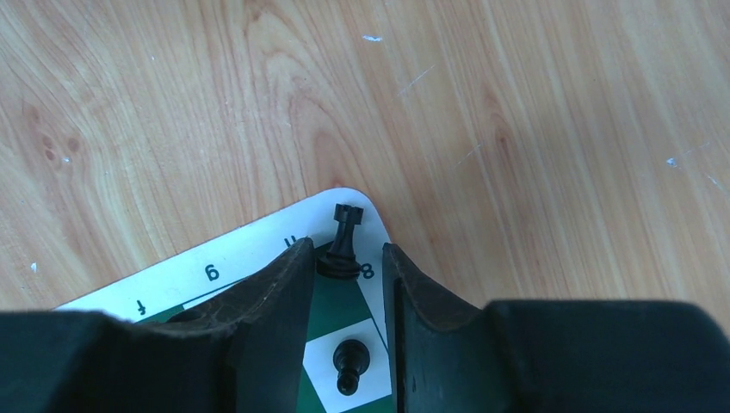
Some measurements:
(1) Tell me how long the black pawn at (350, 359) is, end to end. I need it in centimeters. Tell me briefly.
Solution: About 2.1 cm, I think.
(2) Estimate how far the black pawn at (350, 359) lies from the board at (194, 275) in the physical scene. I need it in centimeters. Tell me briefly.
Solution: ~7.5 cm
